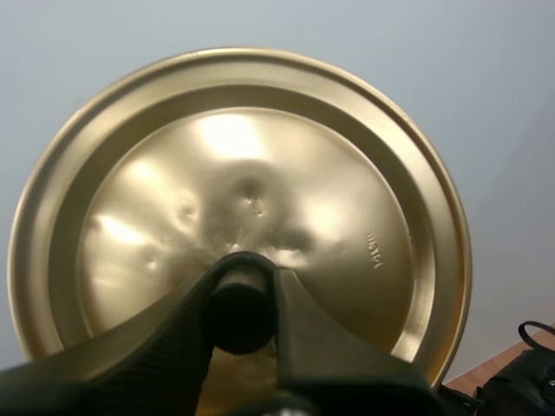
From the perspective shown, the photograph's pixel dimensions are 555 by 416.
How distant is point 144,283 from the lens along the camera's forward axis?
161mm

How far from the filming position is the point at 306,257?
0.539 ft

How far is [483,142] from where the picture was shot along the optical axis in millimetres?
444

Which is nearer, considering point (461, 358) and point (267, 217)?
point (267, 217)

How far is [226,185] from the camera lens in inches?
6.45

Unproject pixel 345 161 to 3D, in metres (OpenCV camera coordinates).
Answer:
(0.031, -0.023, 0.169)

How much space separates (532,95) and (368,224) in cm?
41.9

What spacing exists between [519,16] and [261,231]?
443 millimetres

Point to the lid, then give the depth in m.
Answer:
(238, 173), 0.164 m

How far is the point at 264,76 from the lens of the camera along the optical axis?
6.33 inches

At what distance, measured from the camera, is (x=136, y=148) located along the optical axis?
16.4 centimetres

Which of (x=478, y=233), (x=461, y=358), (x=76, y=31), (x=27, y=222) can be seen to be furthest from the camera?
(x=461, y=358)

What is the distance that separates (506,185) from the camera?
47.6cm

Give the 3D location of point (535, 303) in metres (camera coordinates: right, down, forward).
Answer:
(0.438, 0.169, 0.580)

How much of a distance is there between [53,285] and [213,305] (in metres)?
0.094

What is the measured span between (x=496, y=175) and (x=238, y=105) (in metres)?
0.438

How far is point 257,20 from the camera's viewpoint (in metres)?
0.347

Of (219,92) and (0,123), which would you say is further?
(0,123)
